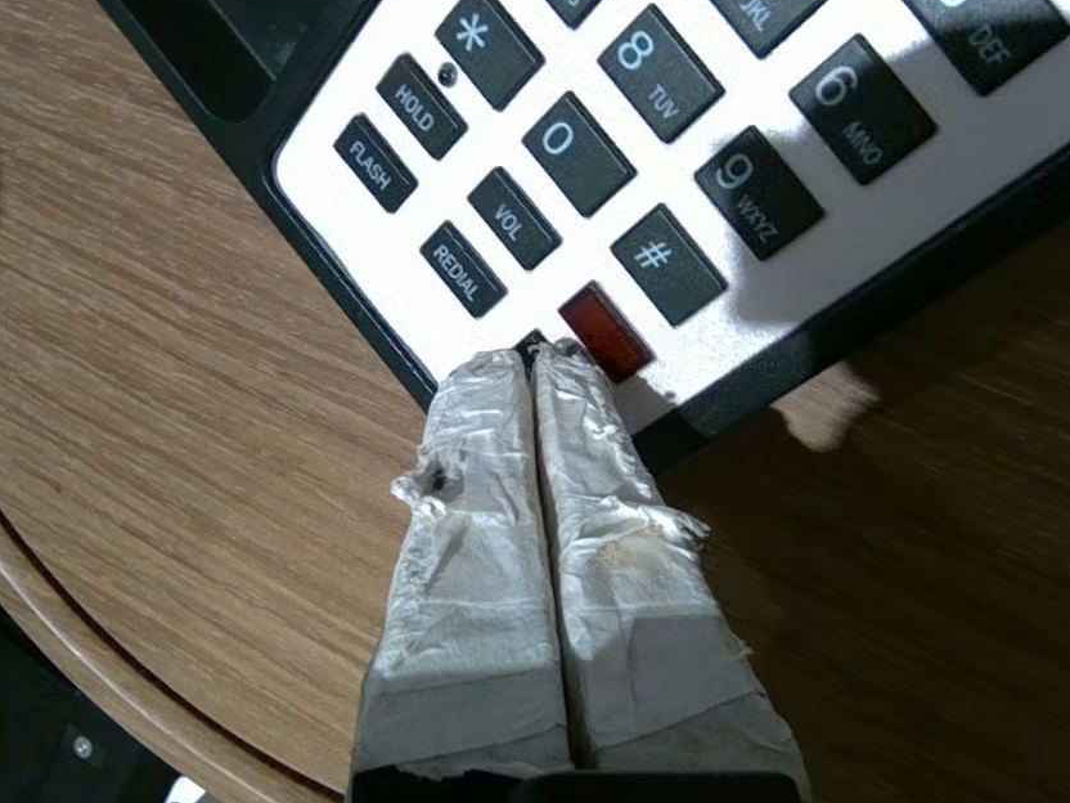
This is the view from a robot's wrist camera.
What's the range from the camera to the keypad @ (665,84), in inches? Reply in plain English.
In camera coordinates, the keypad @ (665,84) has a depth of 4.4 inches.
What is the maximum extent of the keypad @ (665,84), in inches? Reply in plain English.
In real life, the keypad @ (665,84) is about 0.6 inches long.
